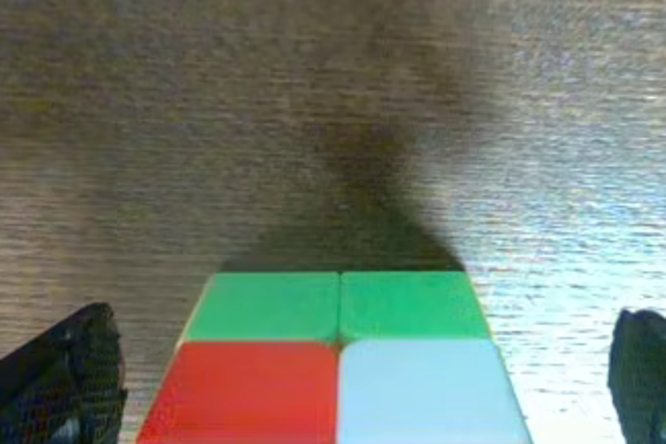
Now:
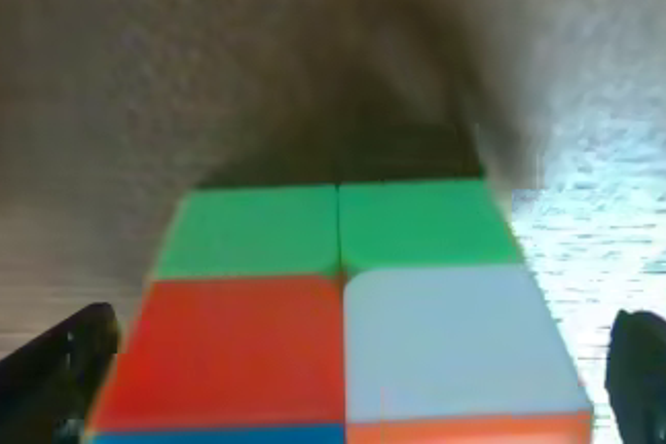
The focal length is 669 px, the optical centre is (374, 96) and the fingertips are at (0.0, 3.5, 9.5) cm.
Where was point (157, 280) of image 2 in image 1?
[187, 340]
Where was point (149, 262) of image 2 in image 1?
[180, 324]
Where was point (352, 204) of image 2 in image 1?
[351, 289]
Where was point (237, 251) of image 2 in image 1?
[261, 322]
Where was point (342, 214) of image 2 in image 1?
[342, 296]
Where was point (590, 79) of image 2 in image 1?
[579, 192]
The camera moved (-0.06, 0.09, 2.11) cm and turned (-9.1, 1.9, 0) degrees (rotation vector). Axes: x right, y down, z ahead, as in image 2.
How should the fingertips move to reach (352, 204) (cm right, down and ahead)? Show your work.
Match in image 1: (351, 289)
Lens distortion: too large to triangulate
Depth by eye ≈ 10.1 cm
Right of the camera = (x - centre x) · depth / focal length = (352 - 374) · 10.1 / 669 = -0.3 cm
Down from the camera = (y - centre y) · depth / focal length = (204 - 96) · 10.1 / 669 = 1.6 cm
From the fingertips = (right, down, depth) - fingertips = (-0.3, 1.6, 10.1) - (0.0, 3.5, 9.5) = (-0.3, -1.9, 0.6) cm
Between the fingers? maybe
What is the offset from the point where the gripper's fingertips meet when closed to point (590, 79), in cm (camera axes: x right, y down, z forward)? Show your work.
Match in image 1: (579, 192)
Lens distortion: small
Without the rotation = (579, 192) rotated by (9.1, -1.9, 0) degrees = (553, 85)
Parallax in x = 553 - 590 = -37 px
Pixels from centre = 553 - 374 = 179 px
Depth = (focal length · move right - pixels from centre · move ahead) / parallax = (669 · (-0.06) - 179 · 2.11) / (-37) = (-40.14 - 377.69) / (-37) = -417.83 / (-37) = 11.3 cm
Right of the camera = (x - centre x) · depth / focal length = (590 - 374) · 11.3 / 669 = 3.6 cm
Down from the camera = (y - centre y) · depth / focal length = (79 - 96) · 11.3 / 669 = -0.3 cm
From the fingertips = (right, down, depth) - fingertips = (3.6, -0.3, 11.3) - (0.0, 3.5, 9.5) = (3.6, -3.8, 1.8) cm
Between the fingers? no
